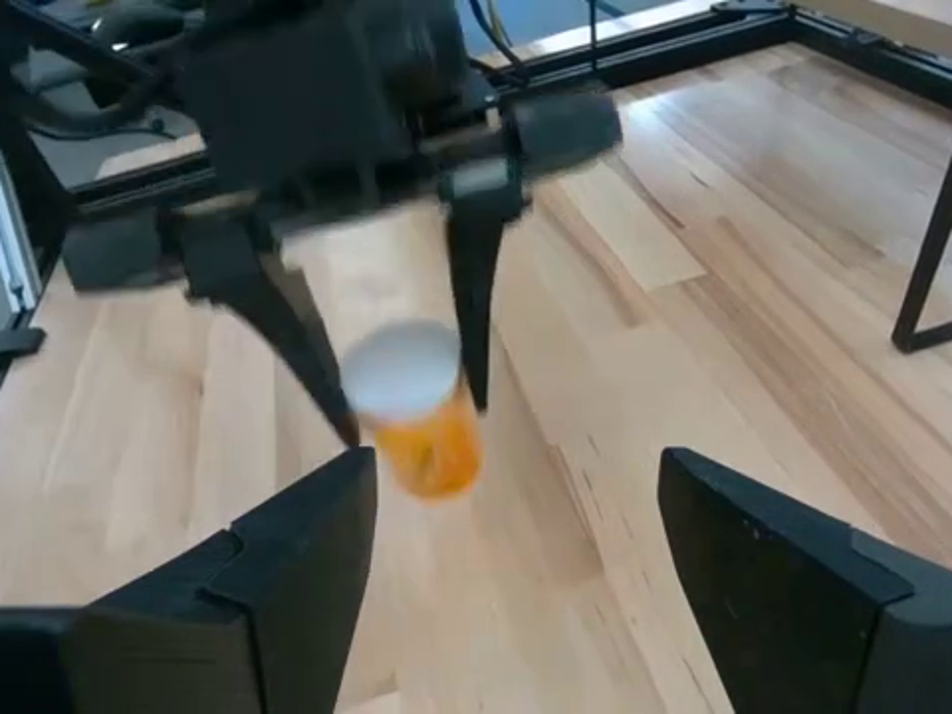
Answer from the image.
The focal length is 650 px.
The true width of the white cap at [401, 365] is 4.3cm.
